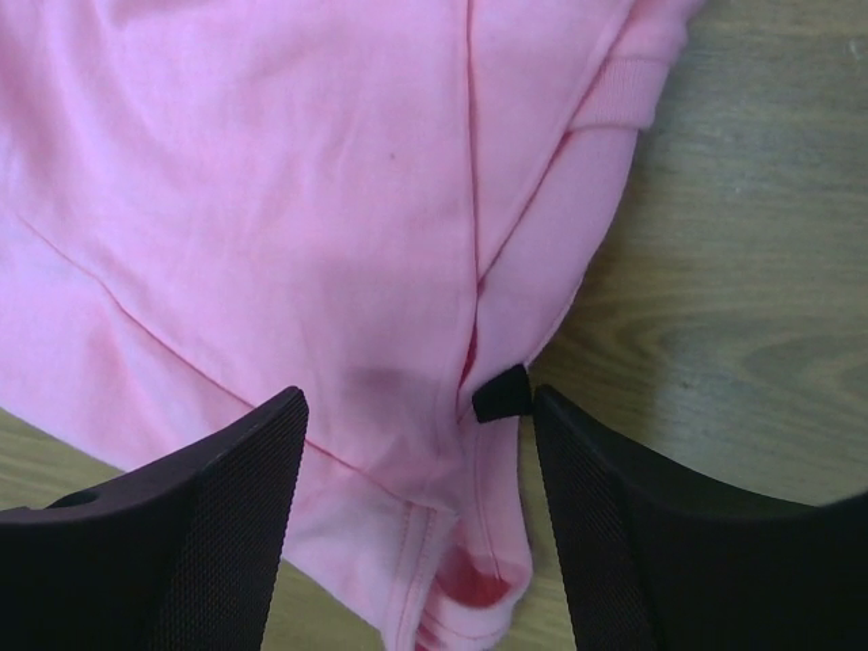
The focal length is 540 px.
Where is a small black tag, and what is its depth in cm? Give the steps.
Position in the image: (505, 396)
Opposite edges: (472, 399), (530, 388)
Apparent span = √((530 − 472)² + (399 − 388)²) = 59 px
Physical span ≈ 1.6 cm
Depth = focal length × physical span / apparent span = 540 × 1.6 / 59 = 14.6 cm
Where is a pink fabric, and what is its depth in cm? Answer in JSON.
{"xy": [347, 200], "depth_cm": 15.6}
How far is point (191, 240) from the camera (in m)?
0.175
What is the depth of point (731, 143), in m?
0.130
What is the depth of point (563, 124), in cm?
12.3
